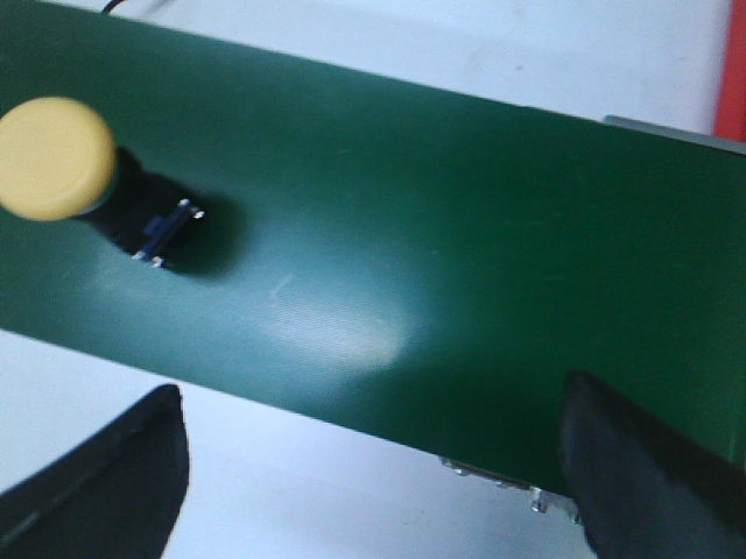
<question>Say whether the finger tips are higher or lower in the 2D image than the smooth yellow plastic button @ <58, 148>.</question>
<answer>lower</answer>
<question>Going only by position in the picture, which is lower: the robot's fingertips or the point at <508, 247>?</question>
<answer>the robot's fingertips</answer>
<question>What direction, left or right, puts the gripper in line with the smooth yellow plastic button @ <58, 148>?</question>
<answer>left</answer>
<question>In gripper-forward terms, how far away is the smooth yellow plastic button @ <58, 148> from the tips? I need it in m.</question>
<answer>roughly 0.059 m</answer>
